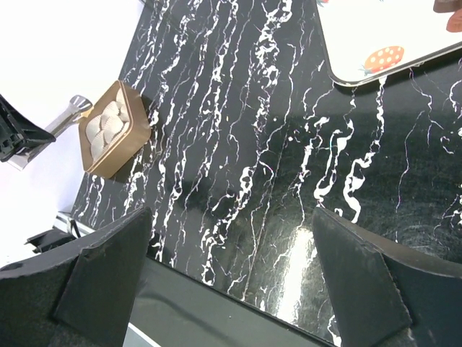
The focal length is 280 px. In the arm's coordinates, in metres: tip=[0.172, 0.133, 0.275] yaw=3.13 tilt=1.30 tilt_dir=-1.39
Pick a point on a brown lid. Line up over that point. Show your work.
Brown lid: at (451, 28)
Spot straight below the gripper: (352, 253)
Offset right in the image ≈ 0.162 m
Offset up in the image ≈ 0.263 m
Image right, in the arm's axes = (cos(yaw), sin(yaw)) = (cos(3.13), sin(3.13)) = (-1.000, 0.012)
Image up, in the arm's axes = (-sin(yaw), cos(yaw)) = (-0.012, -1.000)
Move = offset right * image right + offset up * image up = 0.162 * (-1.000, 0.012) + 0.263 * (-0.012, -1.000) = (-0.165, -0.261) m
Target = tip + move = (0.172, 0.133) + (-0.165, -0.261) = (0.007, -0.128) m
Length of the move = sqrt((-0.165)^2 + (-0.261)^2) = 0.309 m
Already lined up (within 0.02 m)? 0.309 >= 0.02, so no
